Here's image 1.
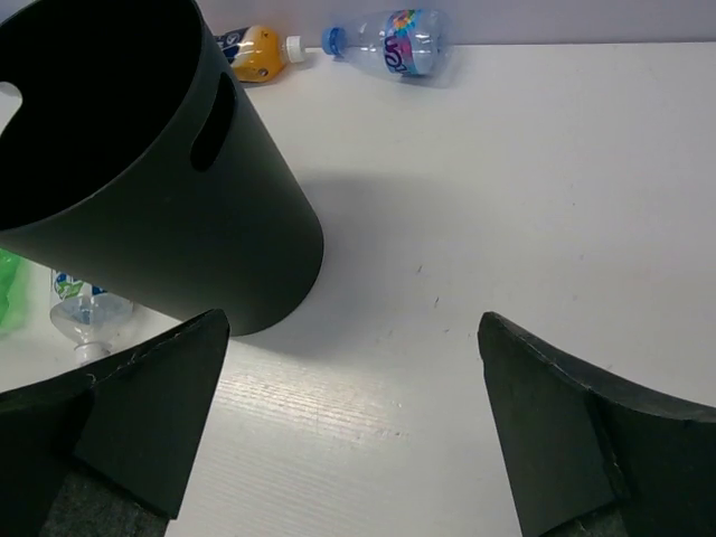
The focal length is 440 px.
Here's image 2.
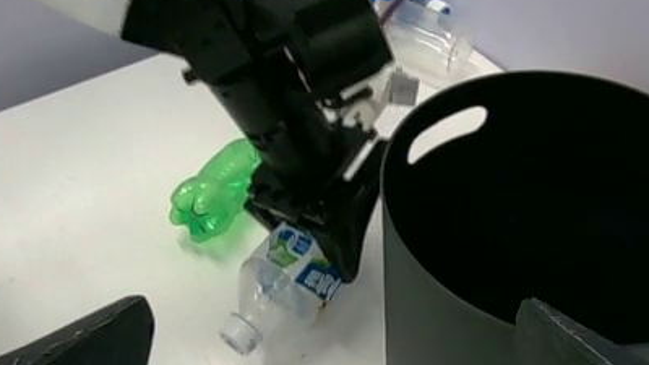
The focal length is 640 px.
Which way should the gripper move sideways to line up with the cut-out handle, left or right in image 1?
Left
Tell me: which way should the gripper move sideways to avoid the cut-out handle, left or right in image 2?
Left
